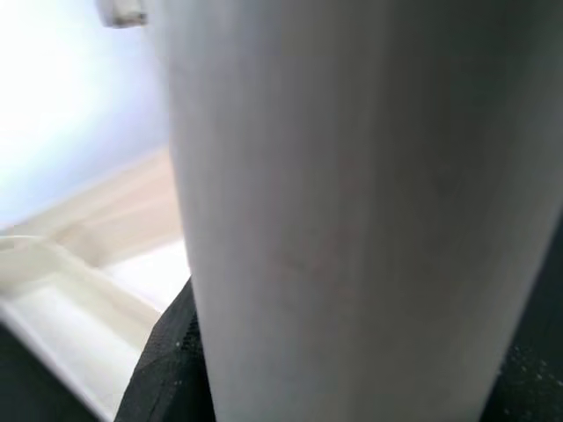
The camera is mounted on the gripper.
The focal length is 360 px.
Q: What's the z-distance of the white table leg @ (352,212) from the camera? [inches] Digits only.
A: 1.8
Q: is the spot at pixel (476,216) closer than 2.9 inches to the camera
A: yes
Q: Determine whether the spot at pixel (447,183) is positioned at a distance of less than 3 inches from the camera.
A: yes
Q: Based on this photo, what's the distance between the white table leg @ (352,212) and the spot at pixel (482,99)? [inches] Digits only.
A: 0.8
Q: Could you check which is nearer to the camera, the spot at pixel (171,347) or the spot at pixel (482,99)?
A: spot at pixel (482,99)
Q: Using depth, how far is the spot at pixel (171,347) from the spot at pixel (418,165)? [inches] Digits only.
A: 2.0
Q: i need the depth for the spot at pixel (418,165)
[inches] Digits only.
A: 1.7
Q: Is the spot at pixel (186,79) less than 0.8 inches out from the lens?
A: no
